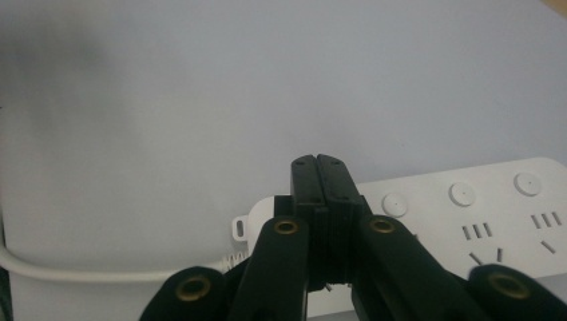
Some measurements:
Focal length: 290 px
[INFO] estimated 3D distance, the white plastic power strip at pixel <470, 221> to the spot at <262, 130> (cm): 15
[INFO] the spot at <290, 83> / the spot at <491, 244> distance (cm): 18
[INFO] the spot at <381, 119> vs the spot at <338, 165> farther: spot at <381, 119>
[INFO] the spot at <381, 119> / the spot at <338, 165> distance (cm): 15
